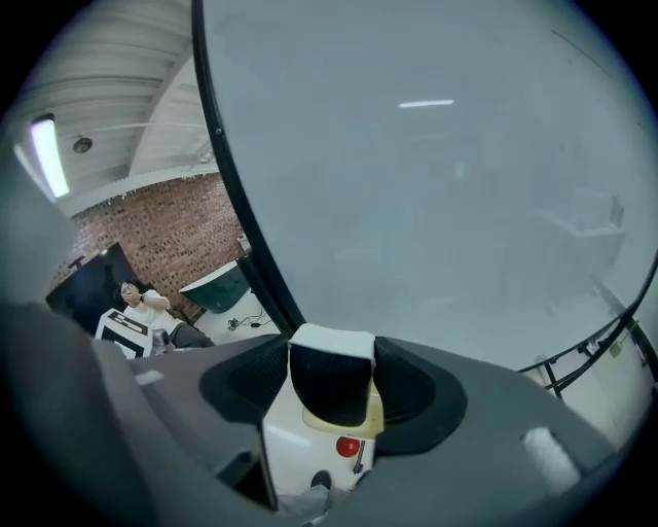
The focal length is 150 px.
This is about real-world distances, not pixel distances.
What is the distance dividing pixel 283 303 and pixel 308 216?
0.112 meters

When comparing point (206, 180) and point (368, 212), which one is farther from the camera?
point (206, 180)

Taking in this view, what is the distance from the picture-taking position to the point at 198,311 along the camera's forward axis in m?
2.885

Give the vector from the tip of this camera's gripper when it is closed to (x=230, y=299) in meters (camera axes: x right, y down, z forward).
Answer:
(-1.956, 0.694, 2.631)

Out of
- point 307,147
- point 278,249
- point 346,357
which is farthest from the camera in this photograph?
point 278,249

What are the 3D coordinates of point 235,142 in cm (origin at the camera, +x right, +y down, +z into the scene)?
(-8.6, -10.9, 10.9)

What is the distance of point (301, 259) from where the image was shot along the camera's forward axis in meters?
0.151

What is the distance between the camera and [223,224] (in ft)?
12.251

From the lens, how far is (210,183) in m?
3.308

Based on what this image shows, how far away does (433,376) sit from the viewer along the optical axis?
4.3 cm

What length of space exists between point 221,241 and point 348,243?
468.3 cm

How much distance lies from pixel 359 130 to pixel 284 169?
0.066m

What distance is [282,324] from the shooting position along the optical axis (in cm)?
19.2

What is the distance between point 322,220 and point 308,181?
0.034 m

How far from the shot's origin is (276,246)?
152 millimetres

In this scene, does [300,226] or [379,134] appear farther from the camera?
[300,226]

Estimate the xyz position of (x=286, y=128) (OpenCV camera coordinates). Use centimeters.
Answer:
(-3.5, -10.6, 9.9)

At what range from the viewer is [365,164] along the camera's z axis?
102mm

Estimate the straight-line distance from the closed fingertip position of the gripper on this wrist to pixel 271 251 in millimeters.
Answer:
96

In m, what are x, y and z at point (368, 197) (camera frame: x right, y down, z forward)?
(0.030, -0.049, 0.112)

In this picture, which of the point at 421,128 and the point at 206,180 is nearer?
the point at 421,128

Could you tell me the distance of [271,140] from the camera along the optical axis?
0.105 meters

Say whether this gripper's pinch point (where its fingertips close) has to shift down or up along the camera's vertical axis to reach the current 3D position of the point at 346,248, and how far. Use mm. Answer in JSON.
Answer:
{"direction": "up", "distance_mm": 64}

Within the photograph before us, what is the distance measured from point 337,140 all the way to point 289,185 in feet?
0.173

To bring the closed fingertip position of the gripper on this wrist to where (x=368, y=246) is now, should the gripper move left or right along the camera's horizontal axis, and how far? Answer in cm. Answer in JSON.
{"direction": "right", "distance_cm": 4.0}

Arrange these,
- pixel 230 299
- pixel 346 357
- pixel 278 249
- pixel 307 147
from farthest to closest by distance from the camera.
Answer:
pixel 230 299
pixel 278 249
pixel 307 147
pixel 346 357

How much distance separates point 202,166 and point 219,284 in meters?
3.109
